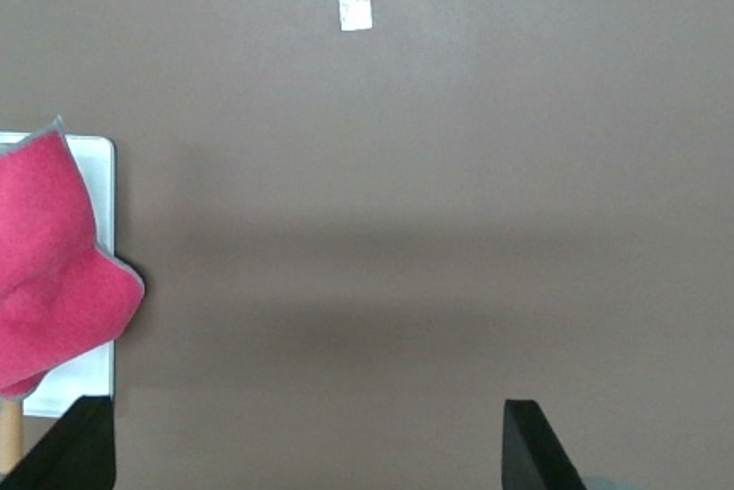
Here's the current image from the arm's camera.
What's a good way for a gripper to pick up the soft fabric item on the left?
Pinch a fold or a loose corner of the cloth and lift it gently.
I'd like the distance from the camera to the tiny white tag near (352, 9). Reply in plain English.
Approximately 50.9 cm.
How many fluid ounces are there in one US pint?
There are 16 US fluid ounces in one US pint.
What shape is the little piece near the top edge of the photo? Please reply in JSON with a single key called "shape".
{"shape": "rectangular"}
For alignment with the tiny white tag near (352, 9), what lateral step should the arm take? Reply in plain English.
Looks like 0.9 cm to the right.
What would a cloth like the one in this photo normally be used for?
Wiping and cleaning surfaces
